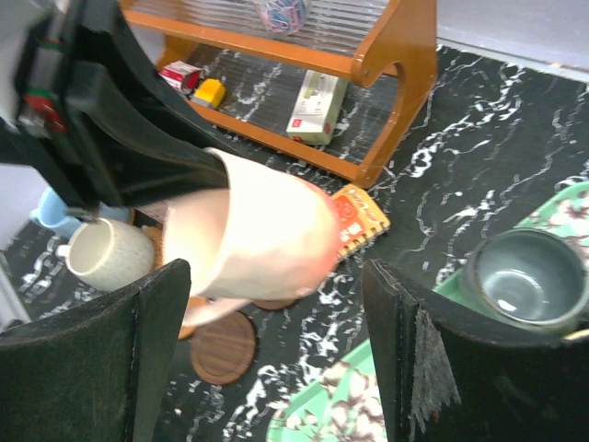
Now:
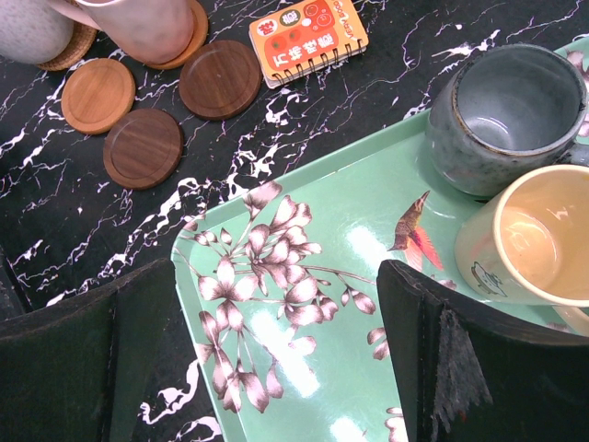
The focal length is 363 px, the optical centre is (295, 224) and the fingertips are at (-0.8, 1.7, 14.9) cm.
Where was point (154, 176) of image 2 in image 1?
[237, 370]
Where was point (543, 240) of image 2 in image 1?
out of view
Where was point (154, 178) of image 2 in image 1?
[237, 372]
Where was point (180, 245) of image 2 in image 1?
[273, 434]
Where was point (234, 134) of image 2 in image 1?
[296, 319]
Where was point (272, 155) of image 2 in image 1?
[334, 333]
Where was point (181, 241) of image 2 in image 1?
[273, 431]
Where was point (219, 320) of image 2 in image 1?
out of view
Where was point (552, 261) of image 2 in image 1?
out of view
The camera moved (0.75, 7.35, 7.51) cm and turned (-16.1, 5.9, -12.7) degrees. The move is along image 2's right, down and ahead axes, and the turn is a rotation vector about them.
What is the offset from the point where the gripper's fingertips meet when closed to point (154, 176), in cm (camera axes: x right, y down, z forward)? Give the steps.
In image 1: (237, 370)
Lens distortion: small
With the camera's turn undone = (237, 370) rotated by (16.1, -5.9, 12.7) degrees = (184, 244)
Parallax in y = 244 - 176 = 68 px
Pixels from centre = 244 - 224 = 20 px
Depth = (focal length * move down - pixels from centre * move ahead) / parallax = (363 * 7.35 - 20 * 7.51) / 68 = (2668.05 - 150.2) / 68 = 2517.85 / 68 = 37.0 cm
Right of the camera = (x - centre x) * depth / focal length = (154 - 295) * 37.0 / 363 = -14.4 cm
Down from the camera = (y - centre y) * depth / focal length = (176 - 224) * 37.0 / 363 = -4.9 cm
From the fingertips = (right, down, depth) - fingertips = (-14.4, -4.9, 37.0) - (-0.8, 1.7, 14.9) = (-13.6, -6.6, 22.1) cm
Between the fingers? no
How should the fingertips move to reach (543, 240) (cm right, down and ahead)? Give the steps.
In image 1: out of view, so can't triangulate
Depth by eye ≈ 28.0 cm
Right of the camera ≈ 19.4 cm
Down from the camera ≈ 1.3 cm
From the fingertips = (right, down, depth) - fingertips = (19.4, 1.3, 28.0) - (-0.8, 1.7, 14.9) = (20.2, -0.4, 13.1) cm
Between the fingers? no
